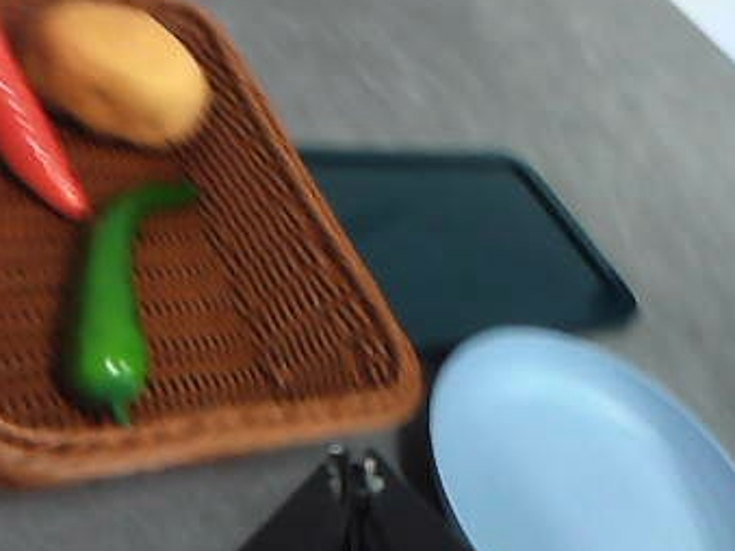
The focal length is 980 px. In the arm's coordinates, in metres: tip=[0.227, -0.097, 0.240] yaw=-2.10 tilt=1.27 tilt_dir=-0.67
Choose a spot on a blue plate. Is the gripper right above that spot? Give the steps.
Blue plate: at (599, 504)
Spot straight below the gripper: below the picture
Offset right in the picture ≈ 0.236 m
Offset up in the picture ≈ 0.241 m
Picture right, in the arm's axes = (cos(yaw), sin(yaw)) = (cos(-2.10), sin(-2.10)) = (-0.505, -0.863)
Picture up, in the arm's axes = (-sin(yaw), cos(yaw)) = (0.863, -0.505)
Move = offset right × picture right + offset up × picture up = 0.236 × (-0.505, -0.863) + 0.241 × (0.863, -0.505) = (0.089, -0.325) m
Goal = tip + move = (0.227, -0.097) + (0.089, -0.325) = (0.316, -0.422) m
Distance to move = √(0.089² + (-0.325)²) = 0.337 m
Lined up (within 0.02 m)? 0.337 ≥ 0.02, so no
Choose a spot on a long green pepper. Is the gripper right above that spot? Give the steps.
Long green pepper: at (111, 317)
Spot straight below the gripper: below the picture
Offset right in the picture ≈ -0.026 m
Offset up in the picture ≈ 0.213 m
Picture right, in the arm's axes = (cos(yaw), sin(yaw)) = (cos(-2.10), sin(-2.10)) = (-0.505, -0.863)
Picture up, in the arm's axes = (-sin(yaw), cos(yaw)) = (0.863, -0.505)
Move = offset right × picture right + offset up × picture up = -0.026 × (-0.505, -0.863) + 0.213 × (0.863, -0.505) = (0.197, -0.085) m
Goal = tip + move = (0.227, -0.097) + (0.197, -0.085) = (0.424, -0.182) m
Distance to move = √(0.197² + (-0.085)²) = 0.215 m
Lined up (within 0.02 m)? 0.215 ≥ 0.02, so no
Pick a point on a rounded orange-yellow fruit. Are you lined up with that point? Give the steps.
Rounded orange-yellow fruit: at (124, 68)
Spot straight below the gripper: below the picture
Offset right in the picture ≈ -0.054 m
Offset up in the picture ≈ 0.351 m
Picture right, in the arm's axes = (cos(yaw), sin(yaw)) = (cos(-2.10), sin(-2.10)) = (-0.505, -0.863)
Picture up, in the arm's axes = (-sin(yaw), cos(yaw)) = (0.863, -0.505)
Move = offset right × picture right + offset up × picture up = -0.054 × (-0.505, -0.863) + 0.351 × (0.863, -0.505) = (0.330, -0.131) m
Goal = tip + move = (0.227, -0.097) + (0.330, -0.131) = (0.557, -0.228) m
Distance to move = √(0.330² + (-0.131)²) = 0.355 m
Lined up (within 0.02 m)? 0.355 ≥ 0.02, so no
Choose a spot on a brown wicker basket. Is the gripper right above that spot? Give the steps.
Brown wicker basket: at (298, 337)
Spot straight below the gripper: below the picture
Offset right in the picture ≈ 0.057 m
Offset up in the picture ≈ 0.252 m
Picture right, in the arm's axes = (cos(yaw), sin(yaw)) = (cos(-2.10), sin(-2.10)) = (-0.505, -0.863)
Picture up, in the arm's axes = (-sin(yaw), cos(yaw)) = (0.863, -0.505)
Move = offset right × picture right + offset up × picture up = 0.057 × (-0.505, -0.863) + 0.252 × (0.863, -0.505) = (0.189, -0.176) m
Goal = tip + move = (0.227, -0.097) + (0.189, -0.176) = (0.416, -0.273) m
Distance to move = √(0.189² + (-0.176)²) = 0.258 m
Lined up (within 0.02 m)? 0.258 ≥ 0.02, so no
